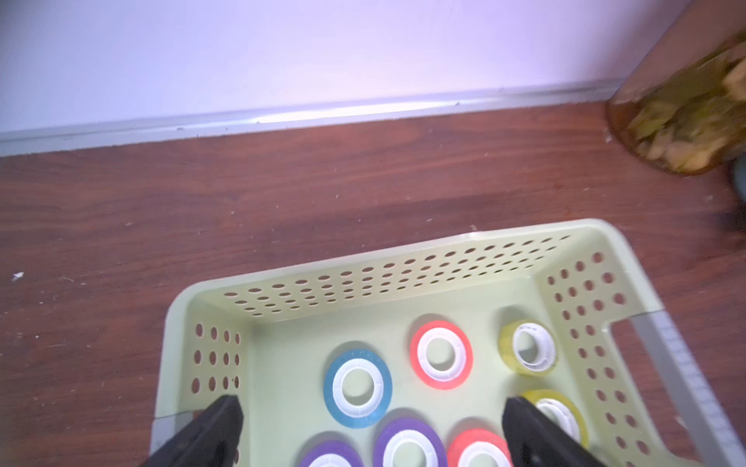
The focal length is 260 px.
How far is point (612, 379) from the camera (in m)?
0.20
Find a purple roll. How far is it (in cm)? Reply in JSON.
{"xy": [405, 430], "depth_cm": 19.7}
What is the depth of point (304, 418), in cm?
19.8
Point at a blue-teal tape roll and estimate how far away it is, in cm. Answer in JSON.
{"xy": [353, 415], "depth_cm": 19.9}
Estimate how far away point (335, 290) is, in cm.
20.2
